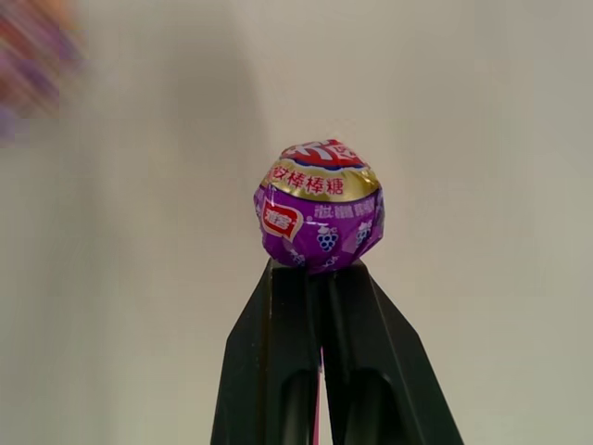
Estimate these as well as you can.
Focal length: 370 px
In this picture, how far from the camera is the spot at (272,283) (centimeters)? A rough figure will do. ~7 centimeters
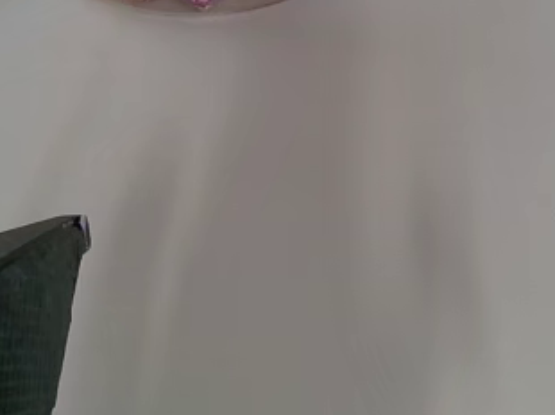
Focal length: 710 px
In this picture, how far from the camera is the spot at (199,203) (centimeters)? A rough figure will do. ~22 centimeters
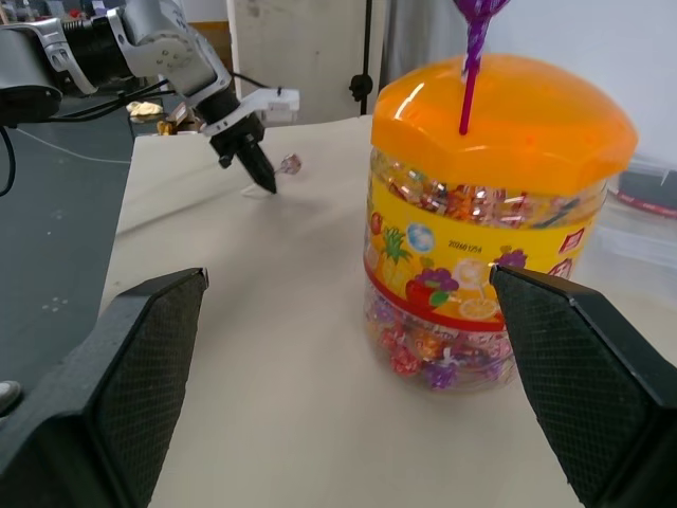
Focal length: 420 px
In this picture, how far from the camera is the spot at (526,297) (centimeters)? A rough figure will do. ~9 centimeters
